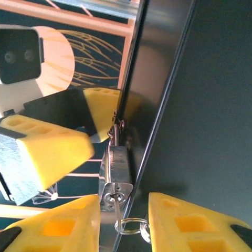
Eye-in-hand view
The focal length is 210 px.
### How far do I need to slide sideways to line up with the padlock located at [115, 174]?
0.4 centimeters left

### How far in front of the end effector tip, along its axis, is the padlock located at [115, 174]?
1.8 centimeters

